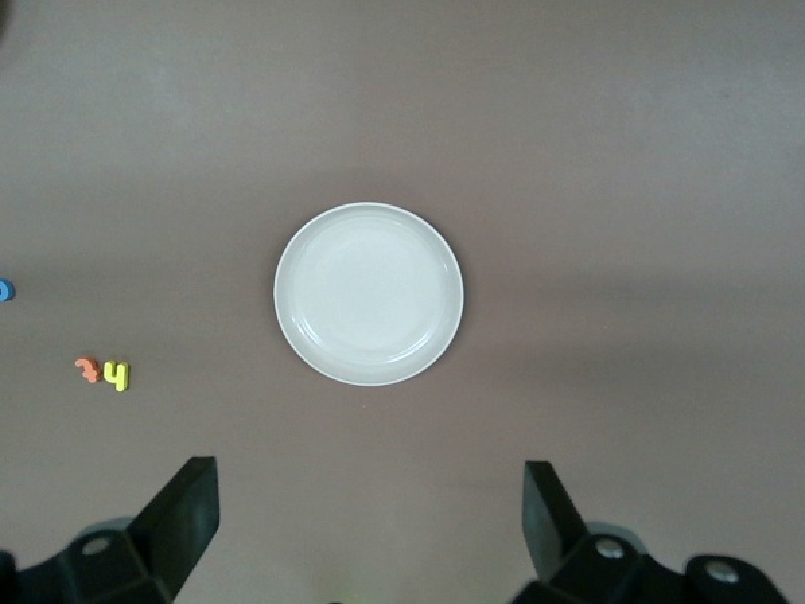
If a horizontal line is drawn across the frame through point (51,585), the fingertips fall above it.
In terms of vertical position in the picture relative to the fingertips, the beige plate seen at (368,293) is further up.
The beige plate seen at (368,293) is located 0.41 m from the end effector's fingertips.
